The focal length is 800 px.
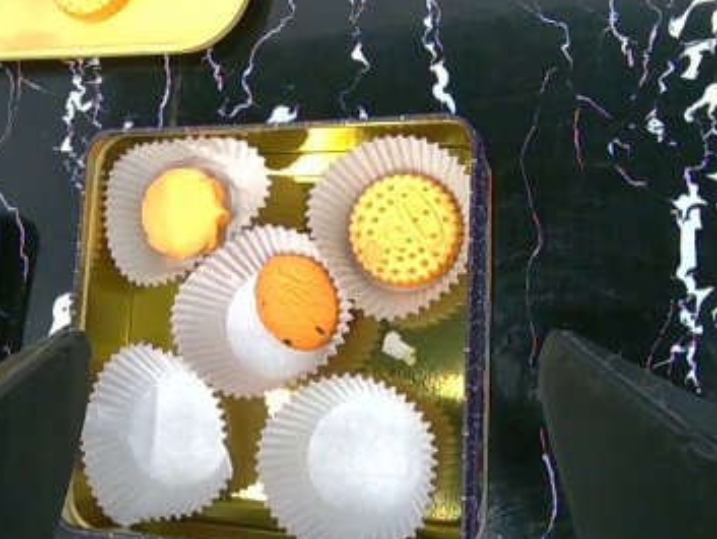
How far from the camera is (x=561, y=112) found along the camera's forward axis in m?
0.345

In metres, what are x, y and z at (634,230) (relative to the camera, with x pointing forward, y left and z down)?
(0.332, -0.113, -0.016)

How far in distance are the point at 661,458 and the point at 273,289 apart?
0.257 m

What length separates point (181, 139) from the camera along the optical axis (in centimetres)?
34.5

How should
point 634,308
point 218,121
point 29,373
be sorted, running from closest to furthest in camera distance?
point 29,373 → point 634,308 → point 218,121

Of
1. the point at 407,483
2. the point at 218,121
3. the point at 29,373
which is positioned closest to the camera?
the point at 29,373

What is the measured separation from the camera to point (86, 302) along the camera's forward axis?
1.121 ft

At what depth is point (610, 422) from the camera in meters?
0.116

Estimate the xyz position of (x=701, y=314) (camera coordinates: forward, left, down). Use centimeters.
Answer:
(32.2, -13.6, 1.8)

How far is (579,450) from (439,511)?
200 mm

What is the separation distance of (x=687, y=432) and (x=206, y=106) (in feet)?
1.083

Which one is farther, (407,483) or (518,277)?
(518,277)

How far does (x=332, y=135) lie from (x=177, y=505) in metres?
0.167

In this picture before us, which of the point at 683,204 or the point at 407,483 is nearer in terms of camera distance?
the point at 407,483

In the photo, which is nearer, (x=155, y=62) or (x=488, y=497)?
(x=488, y=497)

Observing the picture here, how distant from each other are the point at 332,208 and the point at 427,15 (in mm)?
104

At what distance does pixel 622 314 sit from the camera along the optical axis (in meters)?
0.329

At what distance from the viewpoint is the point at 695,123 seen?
1.086 ft

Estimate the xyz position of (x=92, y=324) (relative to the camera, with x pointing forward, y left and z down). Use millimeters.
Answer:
(343, 116, 24)

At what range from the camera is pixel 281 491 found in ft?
1.060

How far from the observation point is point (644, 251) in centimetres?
33.0

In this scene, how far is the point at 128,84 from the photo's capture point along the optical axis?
0.401m

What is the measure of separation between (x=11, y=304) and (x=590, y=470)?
0.351 m
